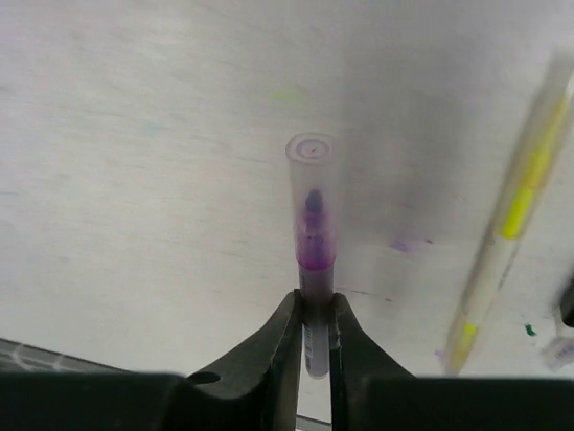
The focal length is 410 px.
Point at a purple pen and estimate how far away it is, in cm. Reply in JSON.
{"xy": [317, 246], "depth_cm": 12.1}
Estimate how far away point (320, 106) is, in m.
0.128
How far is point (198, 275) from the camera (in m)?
0.211
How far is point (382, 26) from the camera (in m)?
0.108
